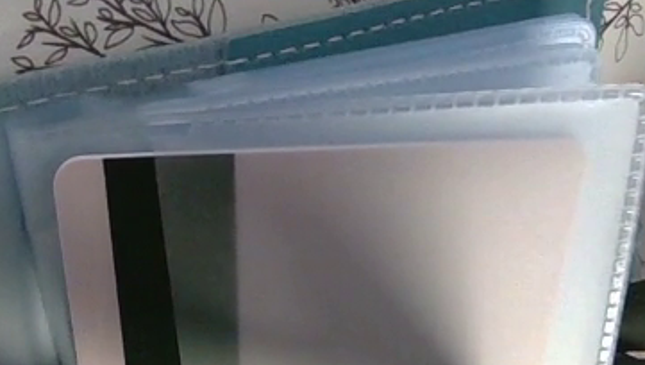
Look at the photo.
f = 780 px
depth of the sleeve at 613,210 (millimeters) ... 91
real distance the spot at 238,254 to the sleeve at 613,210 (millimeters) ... 43
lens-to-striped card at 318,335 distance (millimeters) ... 88
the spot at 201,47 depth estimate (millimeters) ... 84
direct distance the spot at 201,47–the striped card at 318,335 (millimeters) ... 35
